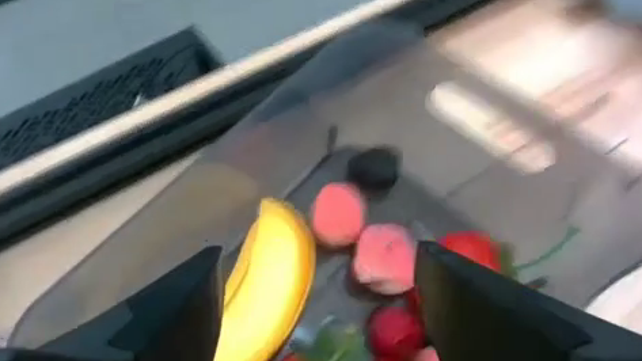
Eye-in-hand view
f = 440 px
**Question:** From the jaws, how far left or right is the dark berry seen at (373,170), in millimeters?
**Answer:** 41 mm to the right

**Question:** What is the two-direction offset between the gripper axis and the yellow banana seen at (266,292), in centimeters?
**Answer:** 1.5 cm to the left, 4.9 cm down

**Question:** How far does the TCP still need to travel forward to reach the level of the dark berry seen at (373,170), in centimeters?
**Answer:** roughly 12.7 cm

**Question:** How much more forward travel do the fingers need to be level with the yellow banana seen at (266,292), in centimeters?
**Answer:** roughly 6.1 cm

